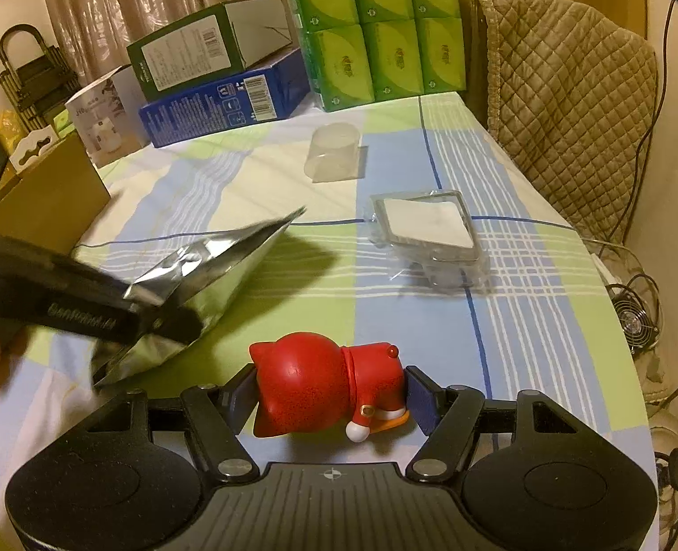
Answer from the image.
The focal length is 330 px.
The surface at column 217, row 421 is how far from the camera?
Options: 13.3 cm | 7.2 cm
7.2 cm
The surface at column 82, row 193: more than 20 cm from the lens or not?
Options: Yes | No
Yes
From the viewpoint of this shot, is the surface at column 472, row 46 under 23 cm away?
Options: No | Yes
No
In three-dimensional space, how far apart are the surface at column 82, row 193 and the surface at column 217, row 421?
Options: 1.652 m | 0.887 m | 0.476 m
0.476 m
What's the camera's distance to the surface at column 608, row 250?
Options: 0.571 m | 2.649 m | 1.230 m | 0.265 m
0.571 m
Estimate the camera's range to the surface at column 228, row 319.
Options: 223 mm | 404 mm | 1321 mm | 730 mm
223 mm
